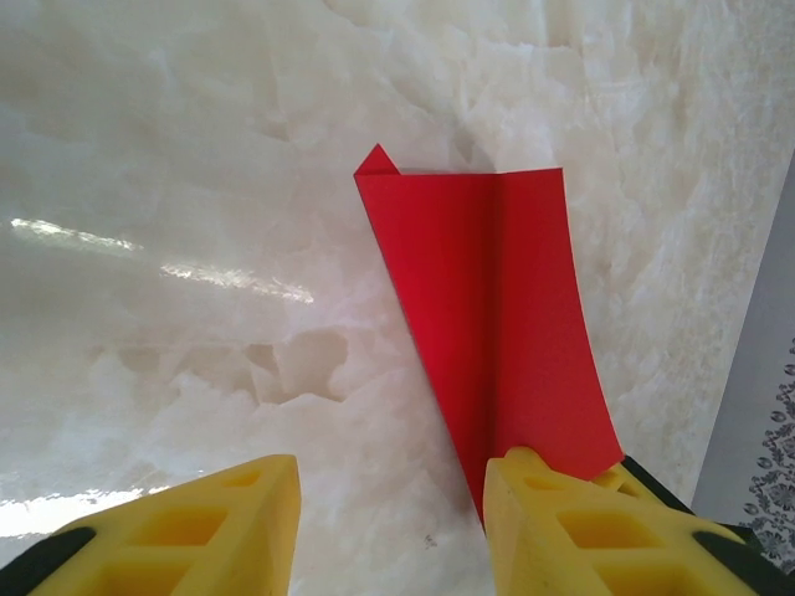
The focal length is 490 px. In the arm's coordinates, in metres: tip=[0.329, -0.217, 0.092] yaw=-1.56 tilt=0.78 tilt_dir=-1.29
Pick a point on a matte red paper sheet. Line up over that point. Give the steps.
Matte red paper sheet: pixel (476, 245)
Where the gripper would land: (215, 364)
Gap right in the picture: about 0.112 m
Gap up in the picture: about 0.026 m
Picture right, in the arm's axes = (cos(yaw), sin(yaw)) = (cos(-1.56), sin(-1.56)) = (0.011, -1.000)
Picture up, in the arm's axes = (-sin(yaw), cos(yaw)) = (1.000, 0.011)
Move = gap right * picture right + gap up * picture up = 0.112 * (0.011, -1.000) + 0.026 * (1.000, 0.011) = (0.027, -0.112) m
New position = tip + move = (0.329, -0.217) + (0.027, -0.112) = (0.356, -0.329) m
Distance to move = sqrt(0.027^2 + (-0.112)^2) = 0.115 m
Lined up to begin with (within 0.02 m)? 0.115 >= 0.02, so no
